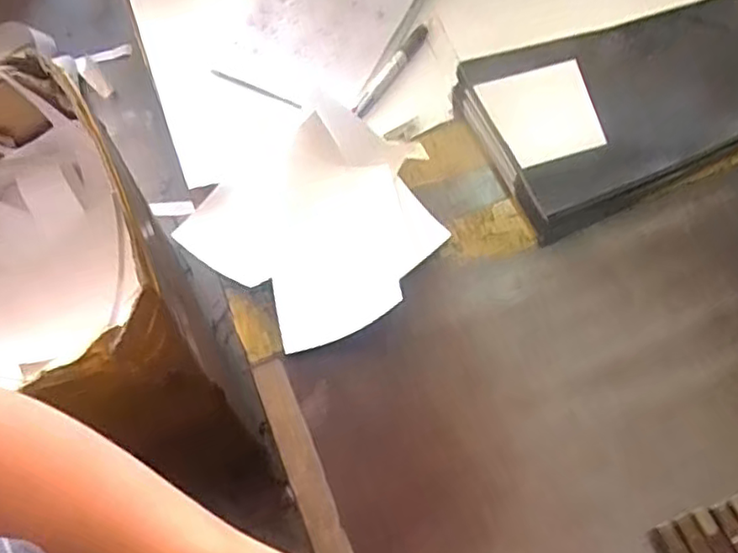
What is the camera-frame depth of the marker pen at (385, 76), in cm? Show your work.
Opposite edges: (427, 28), (355, 114)
Real size across the view ≈ 10.5 cm
Apparent size = sqrt((427 - 355)^2 + (114 - 28)^2) = 112 px
Focal length ≈ 660 px
Depth = focal length * real size / apparent size = 660 * 10.5 / 112 = 61.9 cm
